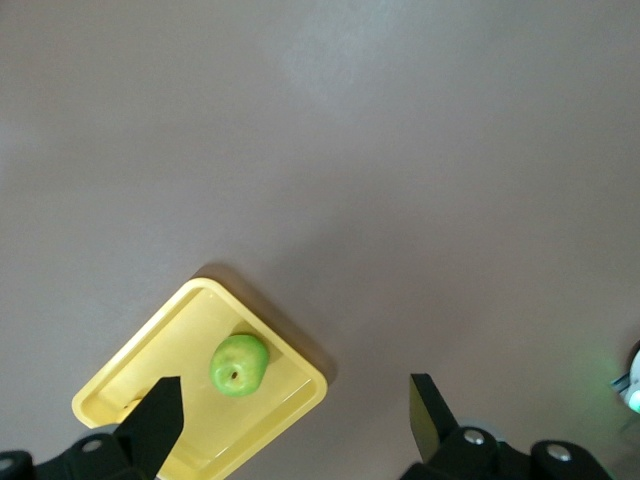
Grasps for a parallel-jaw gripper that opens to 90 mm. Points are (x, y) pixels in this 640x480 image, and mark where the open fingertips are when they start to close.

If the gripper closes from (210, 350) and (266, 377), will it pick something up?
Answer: Yes

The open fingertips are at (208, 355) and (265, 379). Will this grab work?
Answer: Yes

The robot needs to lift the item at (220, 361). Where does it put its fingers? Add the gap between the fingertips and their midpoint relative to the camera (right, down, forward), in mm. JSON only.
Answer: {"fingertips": [[208, 352], [270, 372]], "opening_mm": 90, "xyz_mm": [-115, 168, 538]}

